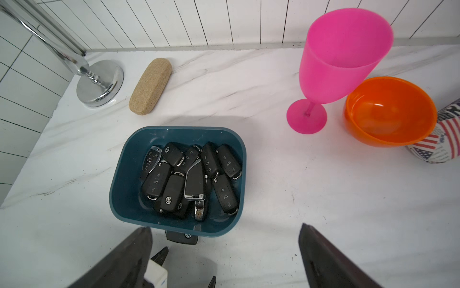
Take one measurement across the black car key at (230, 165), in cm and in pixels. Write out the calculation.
Real span ~ 6.8 cm
Endpoints: (218, 147), (238, 177)
Span in pixels = sqrt((238 - 218)**2 + (177 - 147)**2) = 36 px
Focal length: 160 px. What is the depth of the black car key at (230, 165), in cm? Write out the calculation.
Distance = focal length * real span / span in pixels = 160 * 6.8 / 36 = 30.2 cm
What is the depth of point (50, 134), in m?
0.470
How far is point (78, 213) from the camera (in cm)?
36.2
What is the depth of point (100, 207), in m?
0.357
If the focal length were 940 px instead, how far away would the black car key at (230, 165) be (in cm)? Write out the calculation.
Distance = focal length * real span / span in pixels = 940 * 6.8 / 36 = 177.6 cm
